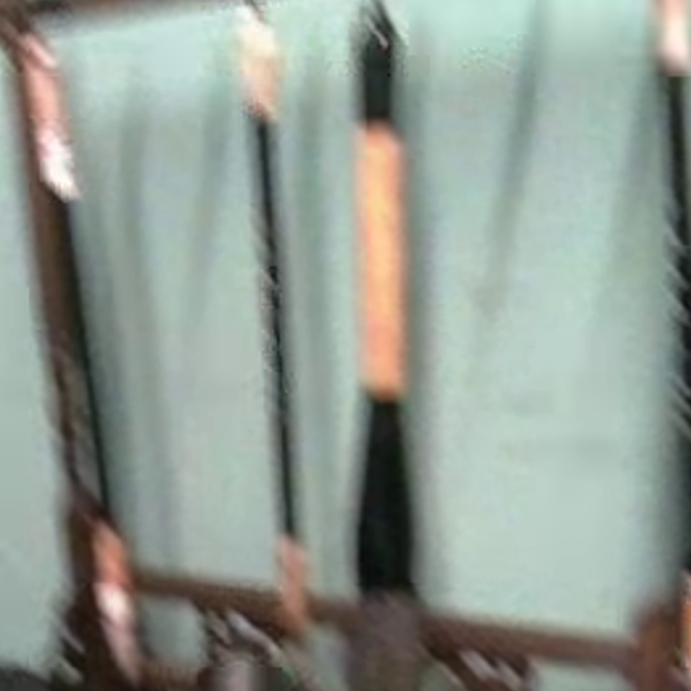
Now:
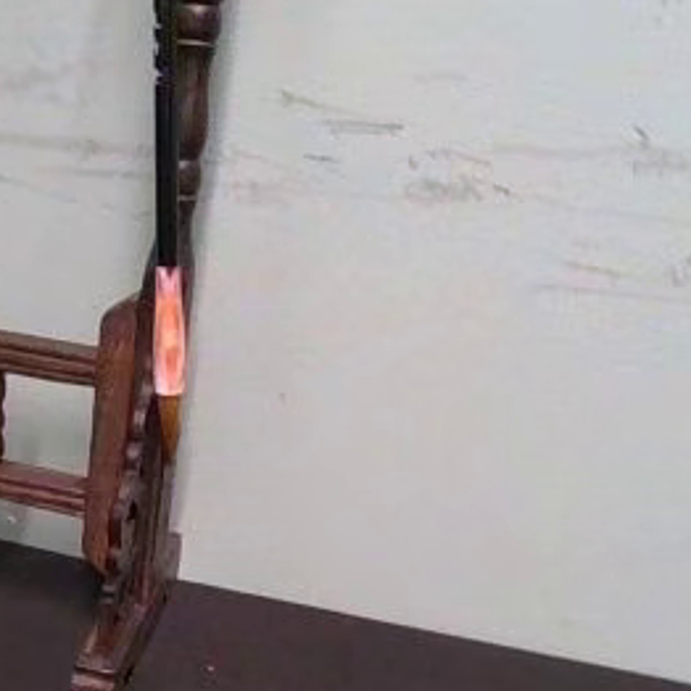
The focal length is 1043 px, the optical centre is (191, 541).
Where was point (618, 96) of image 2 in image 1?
out of view
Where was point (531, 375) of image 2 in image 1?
out of view
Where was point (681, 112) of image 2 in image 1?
out of view
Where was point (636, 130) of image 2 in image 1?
out of view
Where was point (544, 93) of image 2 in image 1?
out of view
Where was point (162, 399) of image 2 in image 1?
out of view
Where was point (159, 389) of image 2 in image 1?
out of view
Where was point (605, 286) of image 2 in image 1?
out of view
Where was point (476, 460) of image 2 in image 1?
out of view
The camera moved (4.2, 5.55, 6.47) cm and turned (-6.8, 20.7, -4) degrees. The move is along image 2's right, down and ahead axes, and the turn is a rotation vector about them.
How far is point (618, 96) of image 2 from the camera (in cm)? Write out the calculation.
Same point in image 1: out of view, so can't triangulate
Depth by eye ≈ 30.1 cm
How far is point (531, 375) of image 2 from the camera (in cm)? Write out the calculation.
Same point in image 1: out of view, so can't triangulate
Depth by eye ≈ 34.2 cm
